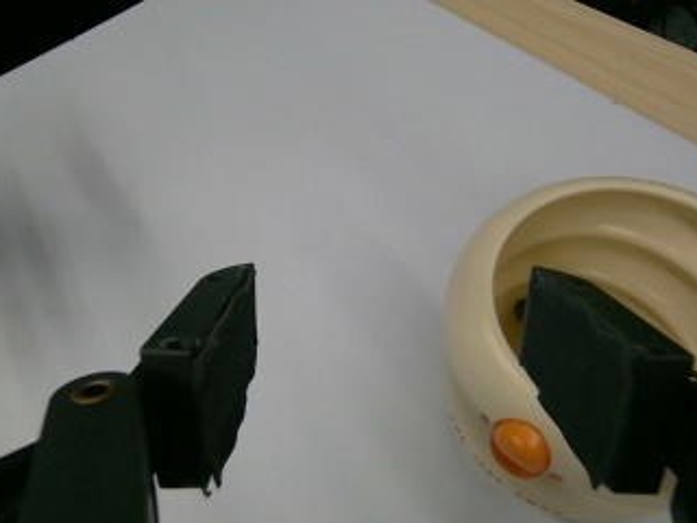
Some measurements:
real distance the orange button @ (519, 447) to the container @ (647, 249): 9.6 cm.
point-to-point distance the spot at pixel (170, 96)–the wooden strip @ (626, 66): 34.9 cm.
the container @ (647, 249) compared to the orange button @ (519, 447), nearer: The orange button.
